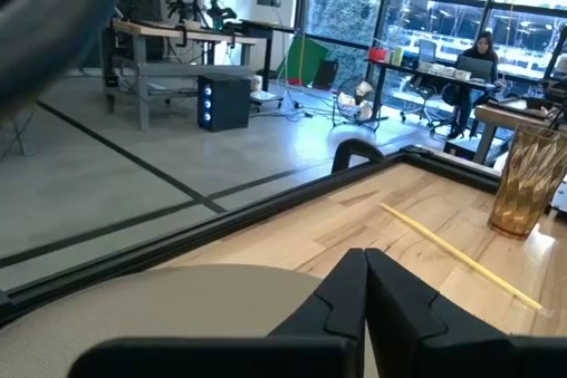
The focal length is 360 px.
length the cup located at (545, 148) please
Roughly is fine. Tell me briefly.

Around 0.17 m, longest side.

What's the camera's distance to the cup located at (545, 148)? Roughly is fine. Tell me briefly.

About 0.48 m.

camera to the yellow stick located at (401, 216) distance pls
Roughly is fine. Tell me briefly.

It's roughly 0.54 m from the lens.

